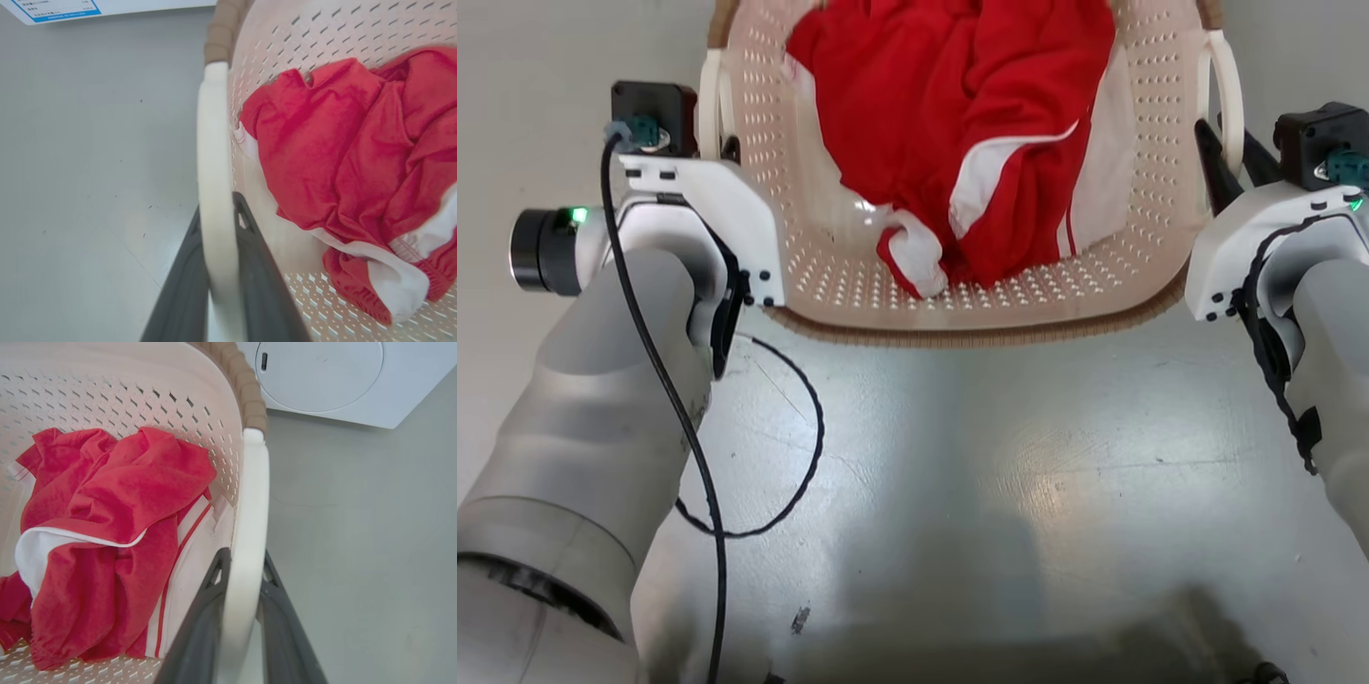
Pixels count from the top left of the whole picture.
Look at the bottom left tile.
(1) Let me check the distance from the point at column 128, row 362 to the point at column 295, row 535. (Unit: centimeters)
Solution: 20.7
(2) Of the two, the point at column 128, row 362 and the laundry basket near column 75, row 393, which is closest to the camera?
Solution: point at column 128, row 362
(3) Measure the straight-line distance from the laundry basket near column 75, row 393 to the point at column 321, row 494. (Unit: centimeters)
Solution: 24.3
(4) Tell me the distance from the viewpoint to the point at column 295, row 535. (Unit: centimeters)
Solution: 25.1
